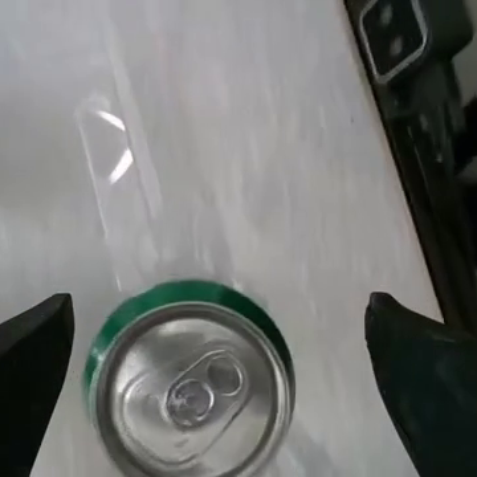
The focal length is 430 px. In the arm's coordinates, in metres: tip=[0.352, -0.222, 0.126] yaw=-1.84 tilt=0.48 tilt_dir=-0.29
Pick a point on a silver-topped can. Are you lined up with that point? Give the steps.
Silver-topped can: at (188, 371)
Spot straight below the gripper: (217, 315)
Offset right in the image ≈ -0.008 m
Offset up in the image ≈ -0.015 m
Image right, in the arm's axes = (cos(yaw), sin(yaw)) = (cos(-1.84), sin(-1.84)) = (-0.266, -0.964)
Image up, in the arm's axes = (-sin(yaw), cos(yaw)) = (0.964, -0.266)
Move = offset right × image right + offset up × image up = -0.008 × (-0.266, -0.964) + (-0.015) × (0.964, -0.266) = (-0.012, 0.012) m
Target = tip + move = (0.352, -0.222) + (-0.012, 0.012) = (0.340, -0.210) m
Length of the move = √((-0.012)² + 0.012²) = 0.017 m
Lined up (within 0.02 m)? 0.017 < 0.02, so yes
